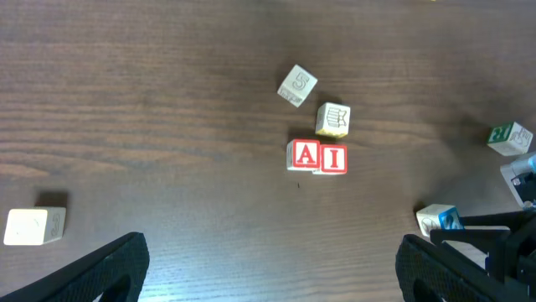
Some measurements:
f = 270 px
Query: Tell the distance of the fingers tips to the block @ 34,227.
Result: about 25.0 centimeters
